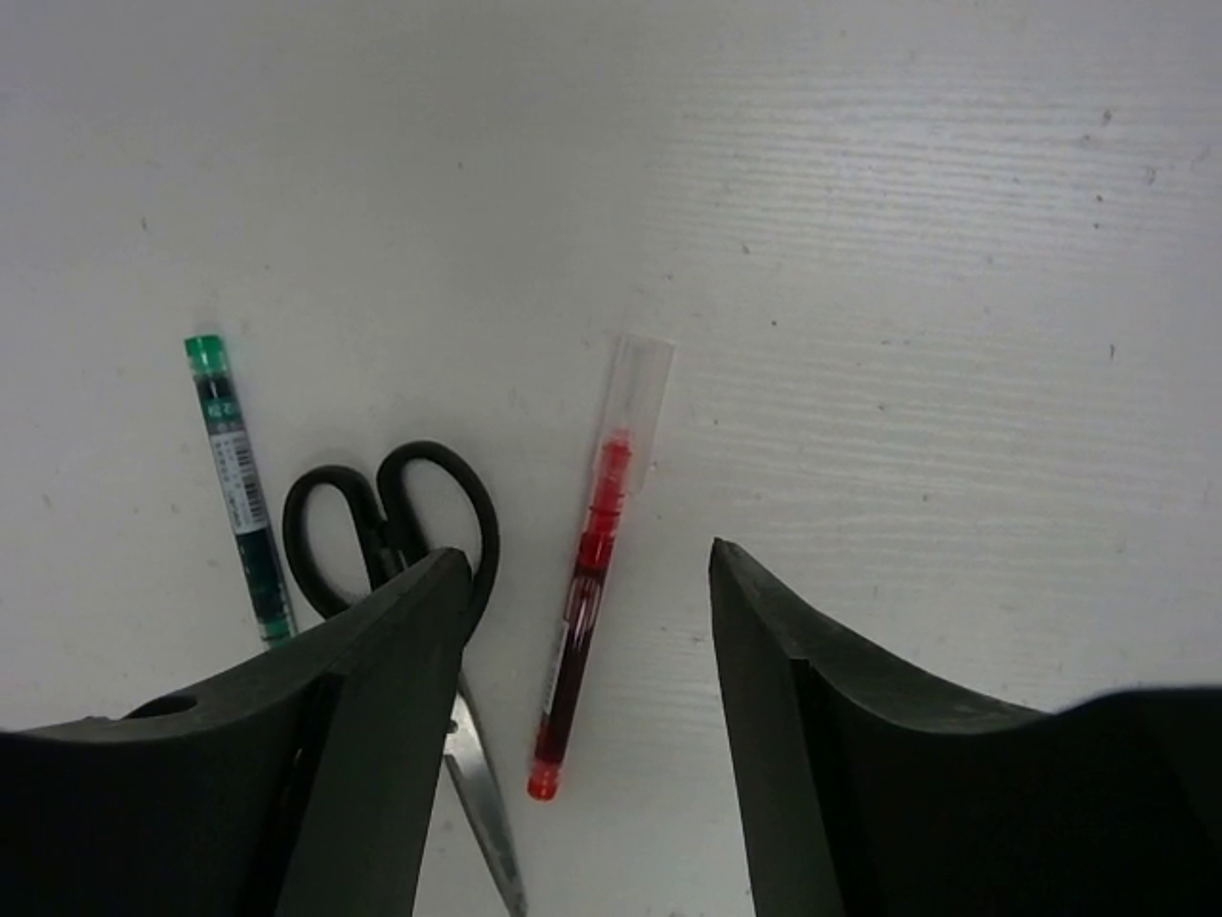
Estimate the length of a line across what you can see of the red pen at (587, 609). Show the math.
Actual size ≈ 14.1 cm
Edge pixels: (545, 799), (647, 338)
Size in pixels = √((647 − 545)² + (799 − 338)²) = 472 px
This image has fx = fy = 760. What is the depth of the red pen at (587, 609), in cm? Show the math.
Depth = focal length × actual size ÷ size in pixels = 760 × 14.1 ÷ 472 = 22.7 cm
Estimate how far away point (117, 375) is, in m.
0.227
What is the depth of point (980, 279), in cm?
19.8
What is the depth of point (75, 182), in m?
0.219
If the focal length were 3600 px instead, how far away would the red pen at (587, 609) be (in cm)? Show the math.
Depth = focal length × actual size ÷ size in pixels = 3600 × 14.1 ÷ 472 = 107.5 cm
